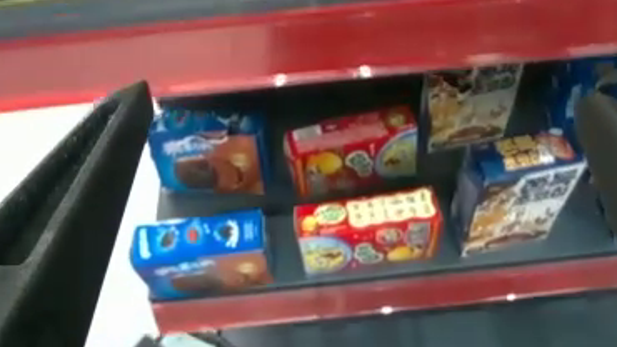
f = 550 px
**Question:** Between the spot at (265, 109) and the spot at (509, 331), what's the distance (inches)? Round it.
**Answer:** About 25 in

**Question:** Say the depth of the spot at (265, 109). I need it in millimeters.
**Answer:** About 672 mm

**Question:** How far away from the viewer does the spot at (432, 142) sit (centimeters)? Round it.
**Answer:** About 68 cm

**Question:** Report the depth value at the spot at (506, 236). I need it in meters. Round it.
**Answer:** About 0.60 m

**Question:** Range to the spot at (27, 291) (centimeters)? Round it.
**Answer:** About 8 cm

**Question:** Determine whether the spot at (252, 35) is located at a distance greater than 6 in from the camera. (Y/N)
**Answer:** Y

